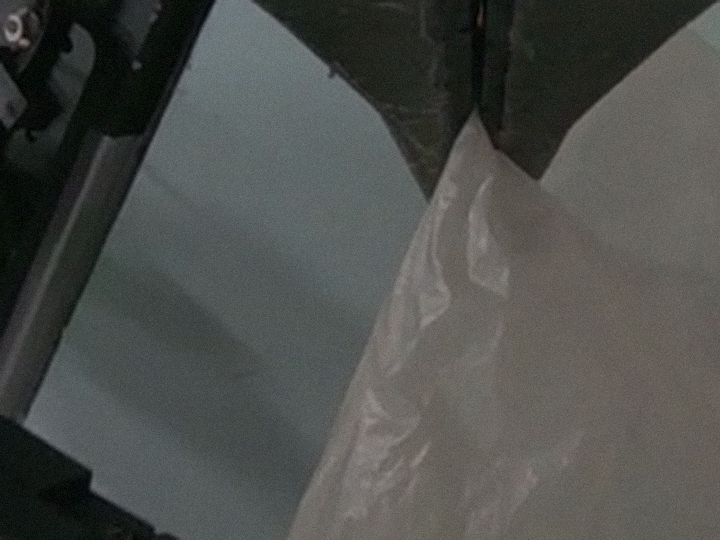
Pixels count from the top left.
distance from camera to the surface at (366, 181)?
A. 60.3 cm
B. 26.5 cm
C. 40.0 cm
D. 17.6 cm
C
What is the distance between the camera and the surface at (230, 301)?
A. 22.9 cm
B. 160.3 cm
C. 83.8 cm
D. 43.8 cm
D
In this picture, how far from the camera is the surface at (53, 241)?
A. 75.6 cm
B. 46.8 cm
B
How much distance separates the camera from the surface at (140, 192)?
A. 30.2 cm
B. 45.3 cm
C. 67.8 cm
B
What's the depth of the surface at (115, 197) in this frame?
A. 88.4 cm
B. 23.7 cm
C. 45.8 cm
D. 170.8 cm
C
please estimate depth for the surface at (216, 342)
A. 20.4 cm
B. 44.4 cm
B
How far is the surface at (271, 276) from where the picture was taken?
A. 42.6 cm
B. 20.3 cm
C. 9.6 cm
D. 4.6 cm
A
